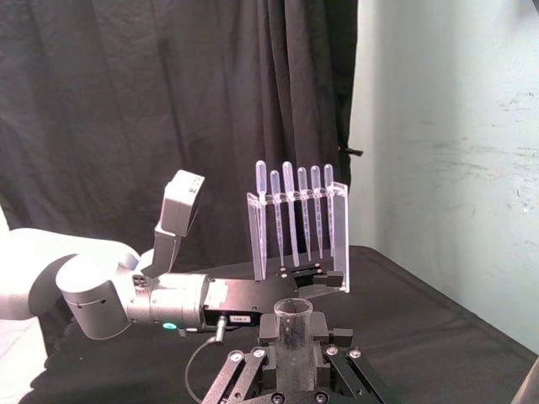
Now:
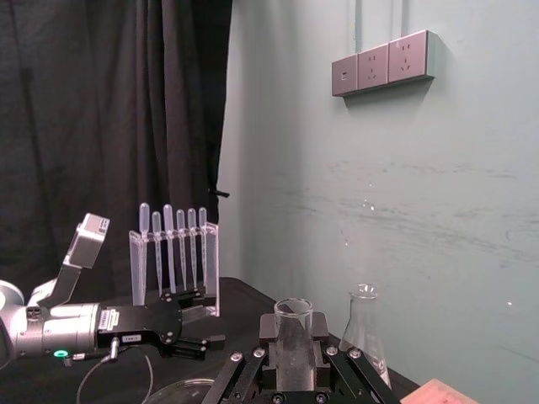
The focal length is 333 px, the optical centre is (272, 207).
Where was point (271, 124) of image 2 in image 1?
[414, 61]
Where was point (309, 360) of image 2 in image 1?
moved
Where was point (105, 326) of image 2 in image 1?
[212, 302]
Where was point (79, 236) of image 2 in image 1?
[166, 197]
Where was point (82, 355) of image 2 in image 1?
[194, 329]
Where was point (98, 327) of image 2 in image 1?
[204, 303]
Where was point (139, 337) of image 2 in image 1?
[248, 318]
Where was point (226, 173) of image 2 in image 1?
[360, 129]
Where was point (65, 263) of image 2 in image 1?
[158, 229]
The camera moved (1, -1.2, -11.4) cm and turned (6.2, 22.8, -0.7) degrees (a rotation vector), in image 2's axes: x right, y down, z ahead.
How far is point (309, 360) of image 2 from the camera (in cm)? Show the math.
Same point in image 1: it moved, so can't triangulate
Estimated depth ≈ 14.8 cm
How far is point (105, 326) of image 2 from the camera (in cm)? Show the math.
Same point in image 1: (212, 302)
Lens distortion: small
Corrected for the turn = (212, 302) rotated by (-6.2, -22.8, 0.7) degrees = (47, 362)
Disparity in x = 47 − 105 = -58 px
Pixels from centre = 47 − 272 = -225 px
Depth = (focal length × move right − pixels from centre × move ahead) ÷ disparity = (333 × 1 − (-225) × (-11.4)) ÷ (-58) = (333 − 2565) ÷ (-58) = -2232 ÷ (-58) = 38.5 cm
